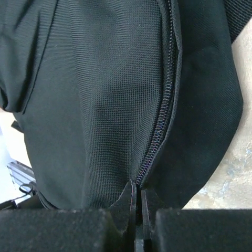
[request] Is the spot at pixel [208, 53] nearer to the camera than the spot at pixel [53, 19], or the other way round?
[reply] The spot at pixel [208, 53]
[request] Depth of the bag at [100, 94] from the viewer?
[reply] 5.7 inches
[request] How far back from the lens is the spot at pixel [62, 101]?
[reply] 9.3 inches
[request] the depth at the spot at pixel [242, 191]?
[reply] 7.6 inches
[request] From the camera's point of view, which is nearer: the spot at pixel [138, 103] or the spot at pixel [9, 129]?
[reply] The spot at pixel [138, 103]
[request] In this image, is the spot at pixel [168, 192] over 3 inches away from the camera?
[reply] Yes
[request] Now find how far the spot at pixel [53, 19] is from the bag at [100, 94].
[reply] 4.3 inches
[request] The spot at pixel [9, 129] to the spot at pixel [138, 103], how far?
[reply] 25.1 inches
